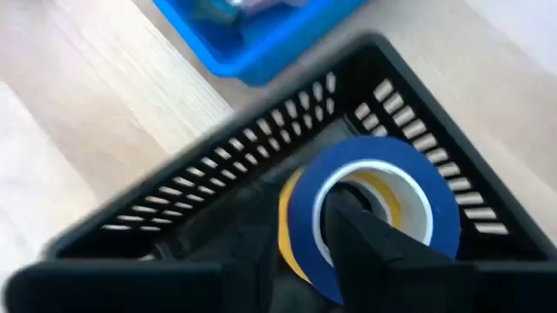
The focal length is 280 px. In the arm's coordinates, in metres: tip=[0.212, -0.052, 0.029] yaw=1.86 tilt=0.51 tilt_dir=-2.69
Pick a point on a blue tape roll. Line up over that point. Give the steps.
Blue tape roll: at (383, 165)
Where the gripper would land: (303, 203)
Offset right in the image ≈ 0.029 m
Offset up in the image ≈ 0.014 m
Image right, in the arm's axes = (cos(yaw), sin(yaw)) = (cos(1.86), sin(1.86)) = (-0.285, 0.958)
Image up, in the arm's axes = (-sin(yaw), cos(yaw)) = (-0.958, -0.285)
Move = offset right × image right + offset up × image up = 0.029 × (-0.285, 0.958) + 0.014 × (-0.958, -0.285) = (-0.022, 0.024) m
Goal = tip + move = (0.212, -0.052) + (-0.022, 0.024) = (0.190, -0.028) m
Length of the move = √((-0.022)² + 0.024²) = 0.033 m
Lined up to begin with (within 0.02 m)? 0.033 ≥ 0.02, so no
